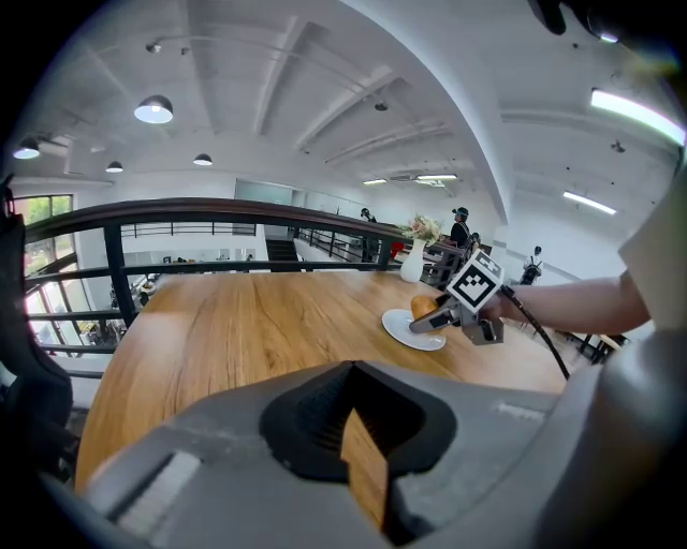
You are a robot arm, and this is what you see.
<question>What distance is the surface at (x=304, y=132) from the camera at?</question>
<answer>about 4.09 metres</answer>
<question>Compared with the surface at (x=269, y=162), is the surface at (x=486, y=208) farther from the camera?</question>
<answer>no</answer>
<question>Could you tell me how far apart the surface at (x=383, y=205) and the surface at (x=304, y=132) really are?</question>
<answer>about 3.71 metres</answer>
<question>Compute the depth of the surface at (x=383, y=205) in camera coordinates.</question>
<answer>about 5.67 metres</answer>
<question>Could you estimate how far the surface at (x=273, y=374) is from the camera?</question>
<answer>about 0.19 metres</answer>
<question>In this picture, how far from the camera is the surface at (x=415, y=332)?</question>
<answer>about 0.31 metres</answer>
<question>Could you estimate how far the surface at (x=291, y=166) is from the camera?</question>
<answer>about 5.28 metres</answer>
